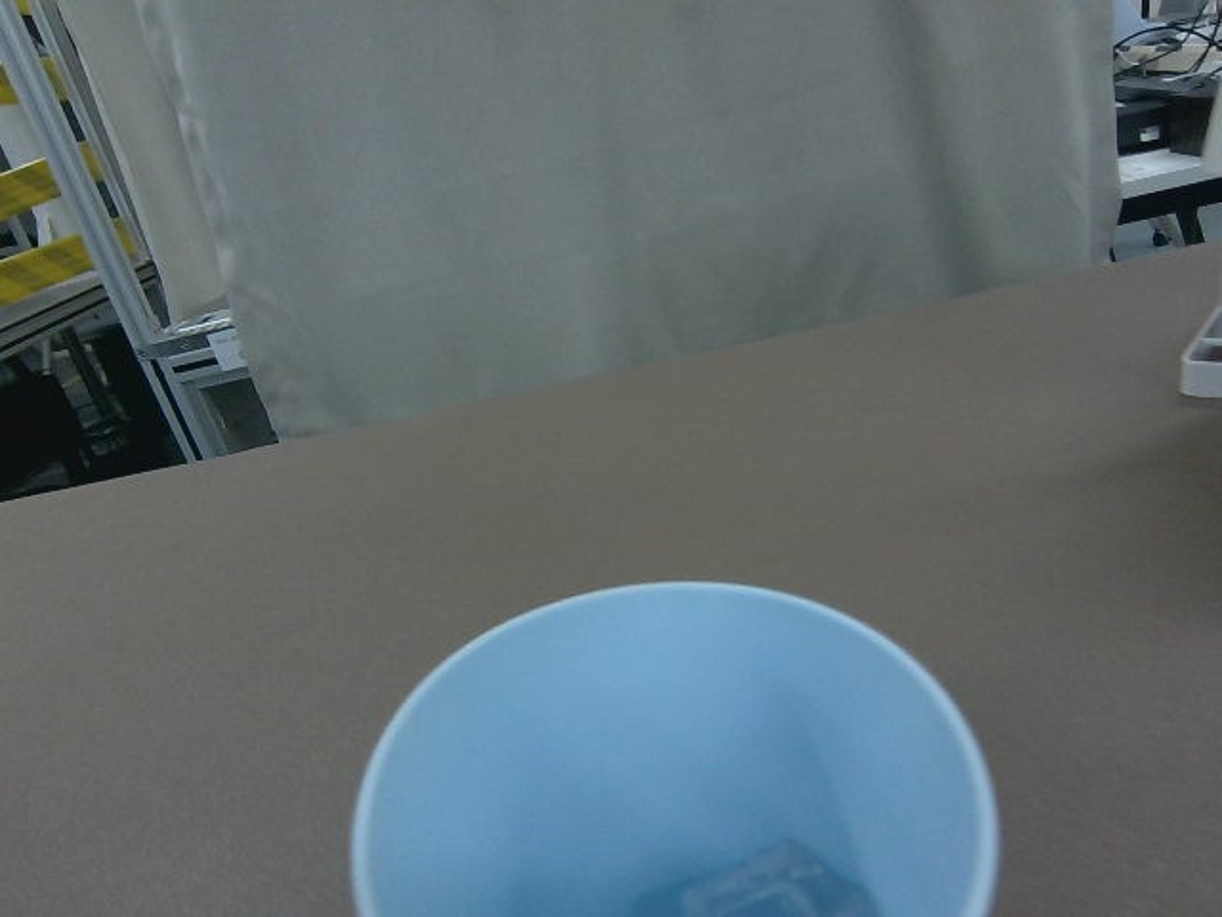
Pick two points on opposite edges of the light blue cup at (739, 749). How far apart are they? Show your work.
Physical span ~ 9.0 cm
Edge pixels: (377, 749), (978, 749)
Span in pixels = 978 - 377 = 601 px
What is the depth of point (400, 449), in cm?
48.1
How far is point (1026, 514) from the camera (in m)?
0.287
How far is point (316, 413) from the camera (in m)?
1.154
